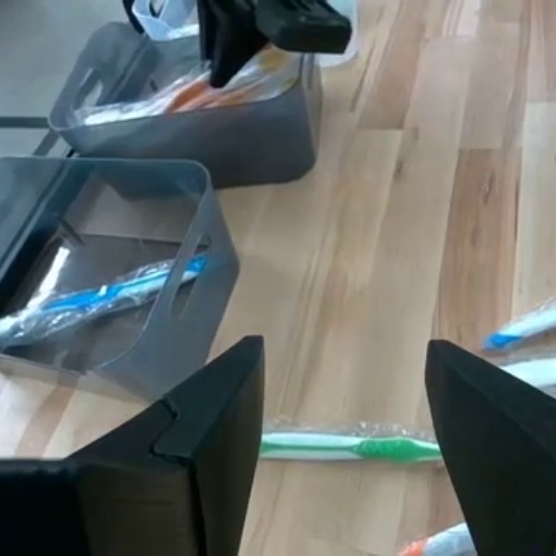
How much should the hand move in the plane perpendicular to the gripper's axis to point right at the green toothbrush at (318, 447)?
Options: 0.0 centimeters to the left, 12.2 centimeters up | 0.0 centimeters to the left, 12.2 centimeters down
0.0 centimeters to the left, 12.2 centimeters down
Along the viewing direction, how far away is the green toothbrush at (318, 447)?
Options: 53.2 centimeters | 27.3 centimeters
27.3 centimeters
